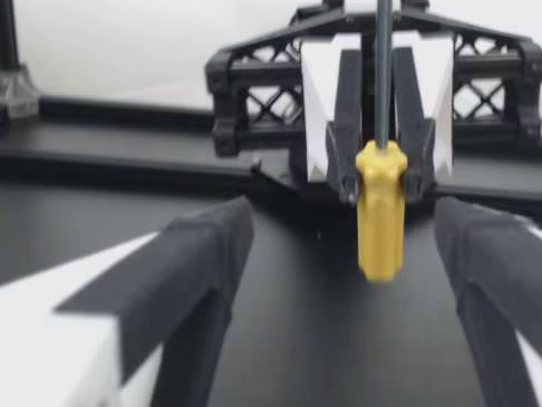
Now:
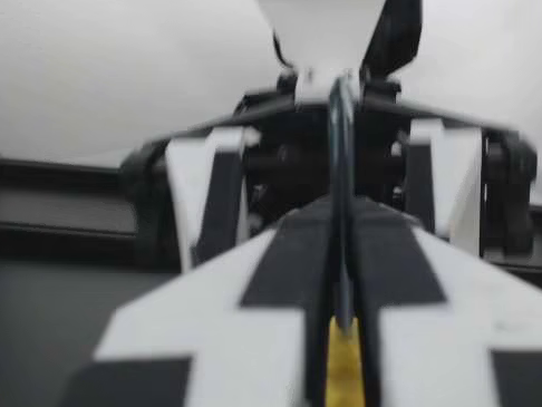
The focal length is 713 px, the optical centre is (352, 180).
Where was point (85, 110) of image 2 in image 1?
[120, 49]
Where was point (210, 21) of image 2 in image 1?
out of view
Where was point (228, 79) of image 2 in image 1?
[254, 18]
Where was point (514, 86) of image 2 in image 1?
[531, 22]
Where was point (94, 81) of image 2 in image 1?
[127, 21]
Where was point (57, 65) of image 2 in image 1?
[93, 5]
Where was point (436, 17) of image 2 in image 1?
out of view
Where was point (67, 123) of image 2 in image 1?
[103, 61]
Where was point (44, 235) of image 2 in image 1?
[89, 165]
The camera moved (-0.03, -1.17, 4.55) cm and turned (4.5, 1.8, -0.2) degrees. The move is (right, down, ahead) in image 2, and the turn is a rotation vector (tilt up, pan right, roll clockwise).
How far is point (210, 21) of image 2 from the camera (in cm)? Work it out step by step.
Match in image 1: out of view, so can't triangulate
Estimated depth: about 85.8 cm
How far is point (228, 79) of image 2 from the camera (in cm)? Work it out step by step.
Match in image 1: (254, 18)
Lens distortion: small
Without the rotation = (254, 18) rotated by (-4.5, -1.8, 0.2) degrees = (233, 75)
Parallax in x = 233 - 228 = 5 px, too small to triangulate
Estimated depth: about 89.3 cm
